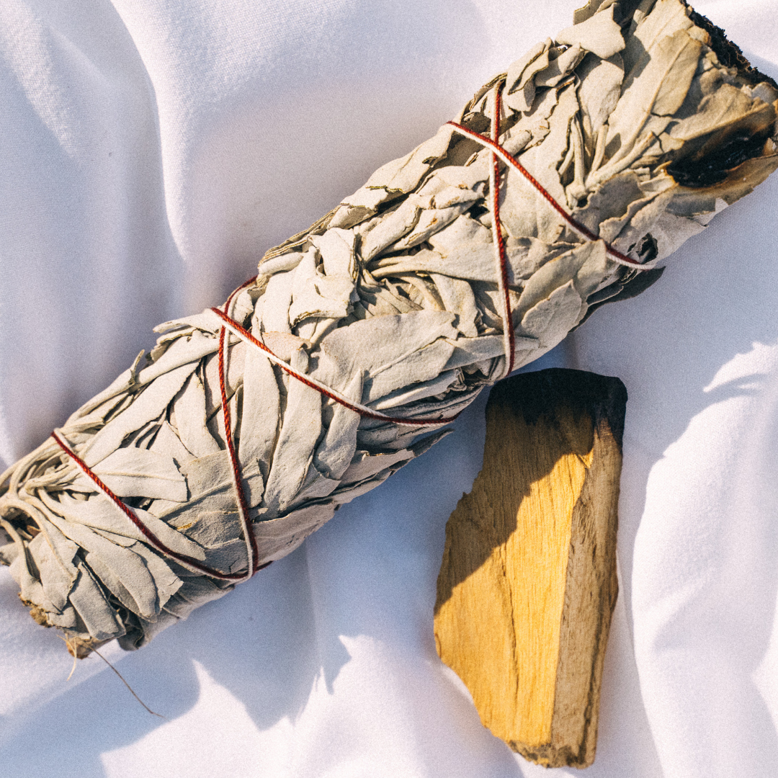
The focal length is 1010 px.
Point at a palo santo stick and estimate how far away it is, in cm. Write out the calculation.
Position in the image: (537, 562)
Edges: (522, 752), (553, 369)
Apparent size = √((553 − 522)² + (752 − 369)²) = 384 px
Real size ≈ 5.4 cm
Distance from the camera = focal length × real size ÷ apparent size = 1010 × 5.4 ÷ 384 = 14.2 cm
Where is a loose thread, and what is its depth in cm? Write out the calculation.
Position in the image: (127, 686)
Edges: (93, 648), (166, 720)
Apparent size = √((166 − 93)² + (720 − 648)²) = 103 px
Real size ≈ 1.5 cm
Distance from the camera = focal length × real size ÷ apparent size = 1010 × 1.5 ÷ 103 = 14.7 cm
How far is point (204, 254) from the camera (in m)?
0.152
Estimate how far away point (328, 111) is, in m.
0.149
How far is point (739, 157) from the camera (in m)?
0.122
